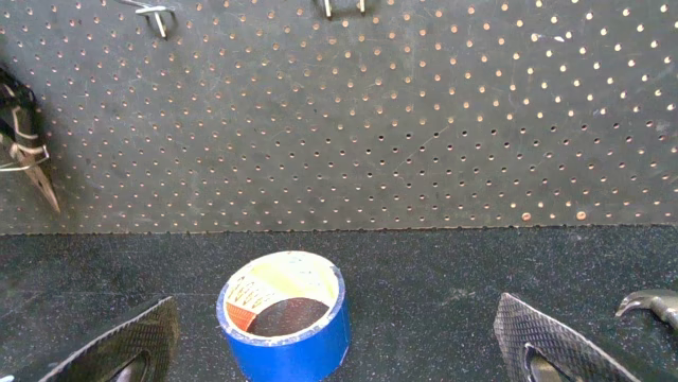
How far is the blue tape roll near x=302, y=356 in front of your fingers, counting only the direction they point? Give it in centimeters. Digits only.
7.0

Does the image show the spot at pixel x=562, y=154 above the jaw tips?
yes

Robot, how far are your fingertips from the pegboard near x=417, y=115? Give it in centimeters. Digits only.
25.0

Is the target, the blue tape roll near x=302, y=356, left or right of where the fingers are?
left

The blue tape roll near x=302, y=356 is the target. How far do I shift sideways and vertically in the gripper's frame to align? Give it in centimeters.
left: 2.4 / down: 11.9

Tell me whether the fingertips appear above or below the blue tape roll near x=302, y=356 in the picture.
above

